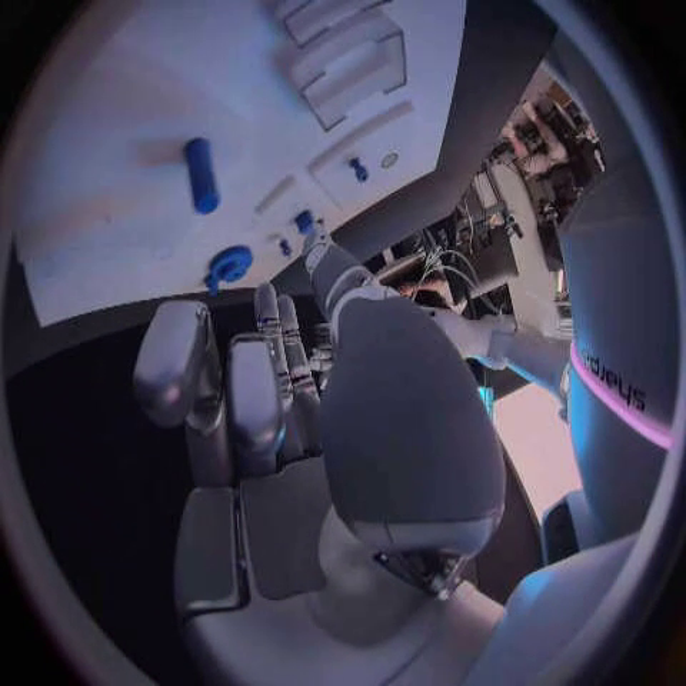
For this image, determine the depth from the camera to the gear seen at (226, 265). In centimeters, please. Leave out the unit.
22.3

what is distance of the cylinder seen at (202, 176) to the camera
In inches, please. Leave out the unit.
2.9

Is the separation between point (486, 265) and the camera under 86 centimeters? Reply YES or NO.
NO

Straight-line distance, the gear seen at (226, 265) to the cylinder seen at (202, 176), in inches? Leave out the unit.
6.6

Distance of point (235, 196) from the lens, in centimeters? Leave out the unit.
13.9

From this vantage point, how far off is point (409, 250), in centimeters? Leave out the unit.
169.1

